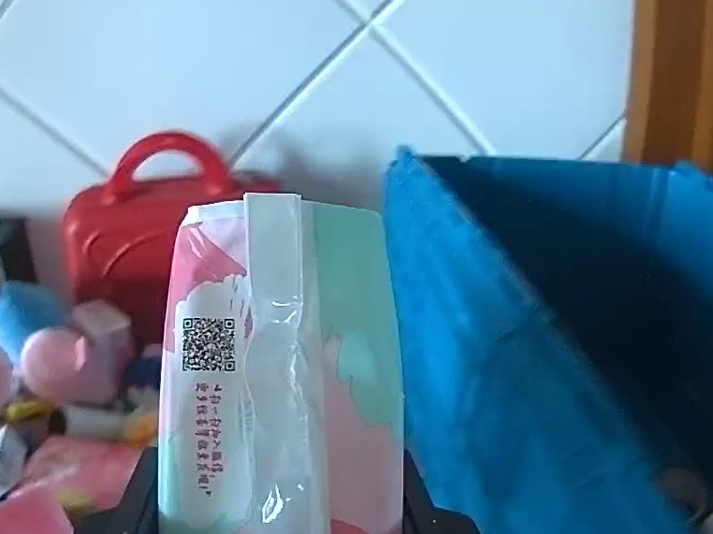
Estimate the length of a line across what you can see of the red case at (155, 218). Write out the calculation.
True size ≈ 24.1 cm
Edge pixels: (93, 298), (211, 148)
Size in the image = √((211 − 93)² + (298 − 148)²) = 191 px
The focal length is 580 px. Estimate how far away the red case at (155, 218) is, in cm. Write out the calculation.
Depth = focal length × true size / size in the image = 580 × 24.1 / 191 = 73.2 cm
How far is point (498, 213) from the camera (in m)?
0.63
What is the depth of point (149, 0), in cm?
70.1
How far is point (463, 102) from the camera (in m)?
0.81
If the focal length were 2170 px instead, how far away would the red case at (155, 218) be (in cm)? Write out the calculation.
Depth = focal length × true size / size in the image = 2170 × 24.1 / 191 = 273.8 cm
